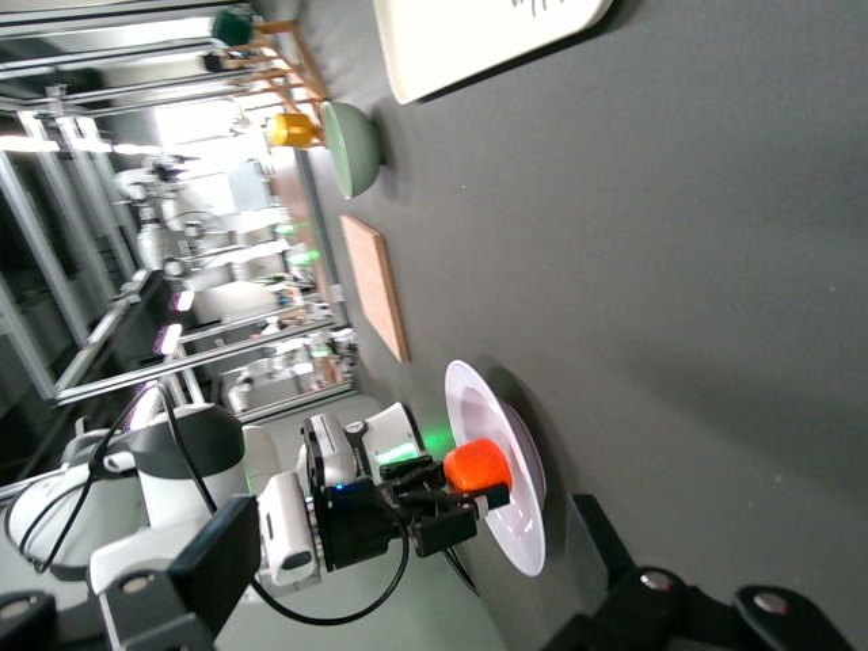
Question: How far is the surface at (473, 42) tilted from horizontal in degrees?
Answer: About 1 degree.

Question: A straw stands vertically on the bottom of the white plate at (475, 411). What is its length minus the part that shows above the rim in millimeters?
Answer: About 24 mm.

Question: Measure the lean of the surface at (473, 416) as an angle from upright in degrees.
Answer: About 65 degrees.

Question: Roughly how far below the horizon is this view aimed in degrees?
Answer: About 14 degrees.

